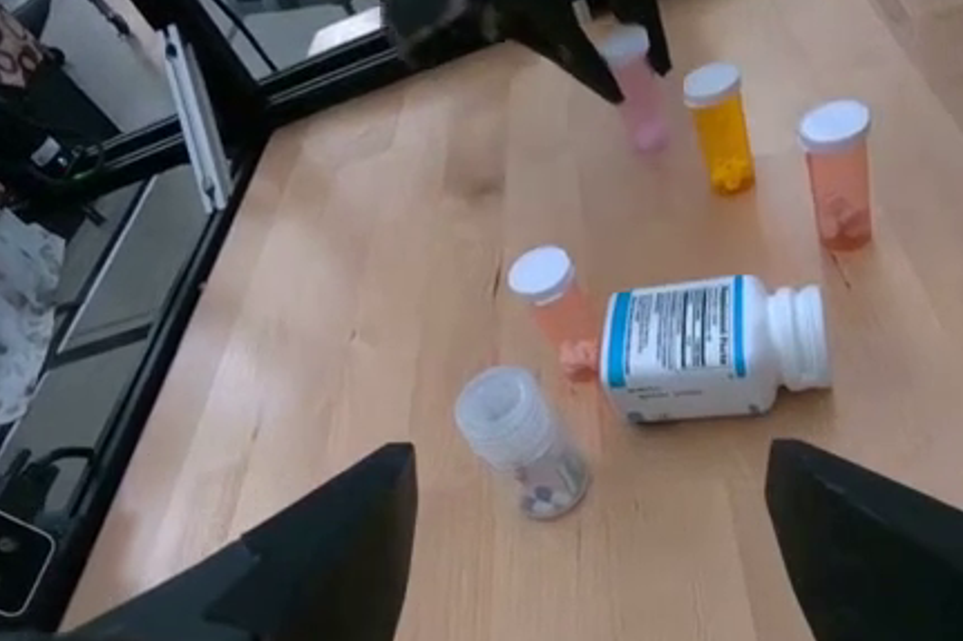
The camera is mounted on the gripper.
To grasp the large white bottle seen at 707,349, the gripper must open about 5.3cm.
End to end, the large white bottle seen at 707,349 spans about 8.4cm.
The large white bottle seen at 707,349 lies at roughly 26.6cm from the camera.
The depth of the orange bottle seen at 722,126 is 34.2cm.
